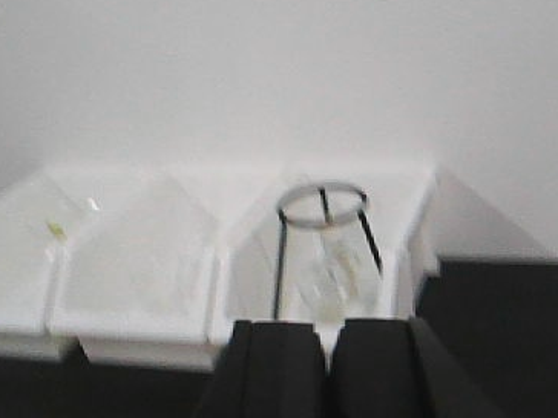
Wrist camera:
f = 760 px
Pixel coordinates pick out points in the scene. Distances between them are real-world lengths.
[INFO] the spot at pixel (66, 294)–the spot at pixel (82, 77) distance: 26.0 cm
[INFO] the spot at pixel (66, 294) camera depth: 70.2 cm
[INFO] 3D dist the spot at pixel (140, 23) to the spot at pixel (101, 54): 6.2 cm
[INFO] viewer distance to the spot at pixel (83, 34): 81.1 cm
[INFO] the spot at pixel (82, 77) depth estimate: 83.7 cm
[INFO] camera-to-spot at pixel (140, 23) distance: 78.2 cm
